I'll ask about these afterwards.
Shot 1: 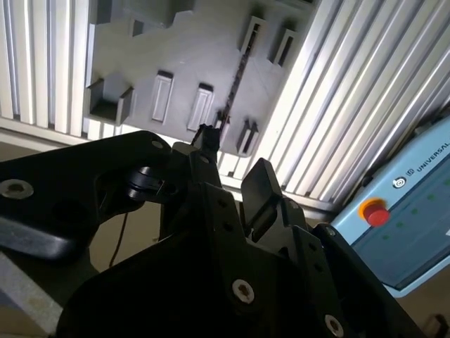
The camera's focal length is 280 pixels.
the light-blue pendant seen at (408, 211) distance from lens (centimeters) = 38.5
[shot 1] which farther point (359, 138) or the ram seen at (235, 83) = point (359, 138)
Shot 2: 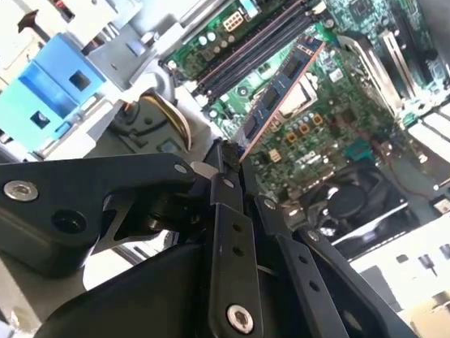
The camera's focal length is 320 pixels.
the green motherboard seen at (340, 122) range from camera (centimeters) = 40.0
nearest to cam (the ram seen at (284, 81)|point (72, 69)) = ram seen at (284, 81)
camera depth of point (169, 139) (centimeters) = 40.9
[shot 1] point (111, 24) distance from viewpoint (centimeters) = 28.2
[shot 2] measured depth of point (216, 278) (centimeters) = 6.9
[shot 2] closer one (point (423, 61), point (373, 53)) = point (373, 53)
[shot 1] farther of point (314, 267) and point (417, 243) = point (417, 243)
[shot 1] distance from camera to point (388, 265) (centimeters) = 44.1
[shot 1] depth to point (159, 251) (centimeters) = 7.3
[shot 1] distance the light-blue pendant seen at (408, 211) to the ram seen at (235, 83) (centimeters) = 29.8
